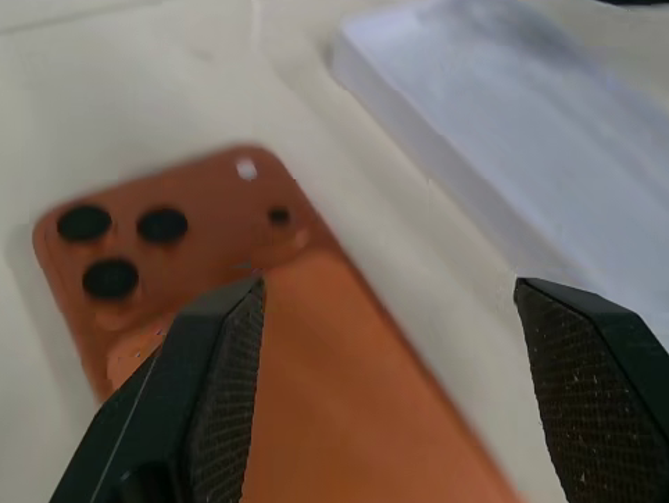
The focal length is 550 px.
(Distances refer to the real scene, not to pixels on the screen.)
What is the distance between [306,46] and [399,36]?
4.4cm

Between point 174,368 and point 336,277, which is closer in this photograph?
point 174,368

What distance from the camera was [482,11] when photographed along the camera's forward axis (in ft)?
0.914

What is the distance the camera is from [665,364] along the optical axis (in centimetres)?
6.6

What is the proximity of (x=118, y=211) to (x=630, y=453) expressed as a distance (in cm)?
14.6

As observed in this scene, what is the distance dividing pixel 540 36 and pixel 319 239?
18.0cm

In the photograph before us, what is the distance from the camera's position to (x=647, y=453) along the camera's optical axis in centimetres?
6.0

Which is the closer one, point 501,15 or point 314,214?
point 314,214

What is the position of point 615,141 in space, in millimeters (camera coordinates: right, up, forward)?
(126, 50, 243)

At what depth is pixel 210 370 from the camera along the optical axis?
0.067m

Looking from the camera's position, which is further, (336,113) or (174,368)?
(336,113)

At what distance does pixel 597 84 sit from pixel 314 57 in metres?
0.138

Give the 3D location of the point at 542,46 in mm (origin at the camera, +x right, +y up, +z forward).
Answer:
(104, 103, 271)

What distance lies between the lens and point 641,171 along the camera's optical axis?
0.235m

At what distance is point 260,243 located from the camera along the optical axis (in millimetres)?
166

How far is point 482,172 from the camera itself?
0.204m

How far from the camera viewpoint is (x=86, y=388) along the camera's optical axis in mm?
153

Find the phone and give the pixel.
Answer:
[354, 427]
